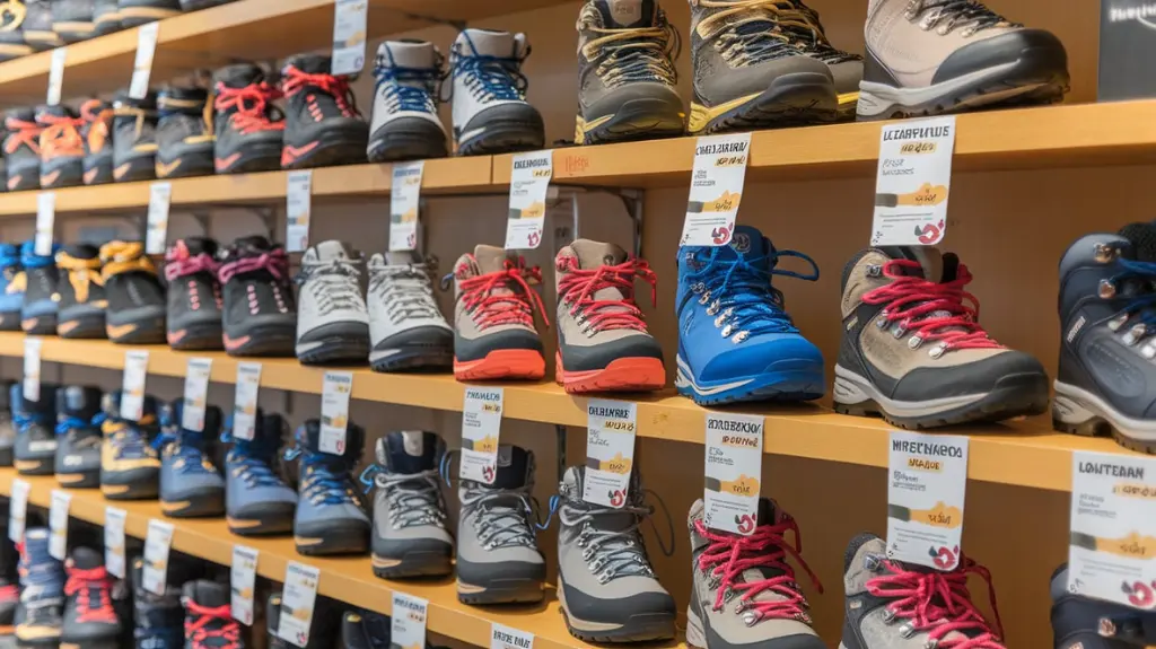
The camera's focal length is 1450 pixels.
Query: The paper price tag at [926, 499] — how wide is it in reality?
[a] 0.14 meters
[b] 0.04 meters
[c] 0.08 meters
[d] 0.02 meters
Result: c
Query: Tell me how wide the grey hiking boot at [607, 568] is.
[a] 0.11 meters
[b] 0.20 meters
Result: a
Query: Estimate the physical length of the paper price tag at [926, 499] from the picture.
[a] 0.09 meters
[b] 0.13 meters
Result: b
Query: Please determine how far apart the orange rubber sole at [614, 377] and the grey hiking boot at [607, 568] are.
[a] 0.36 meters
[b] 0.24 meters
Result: b
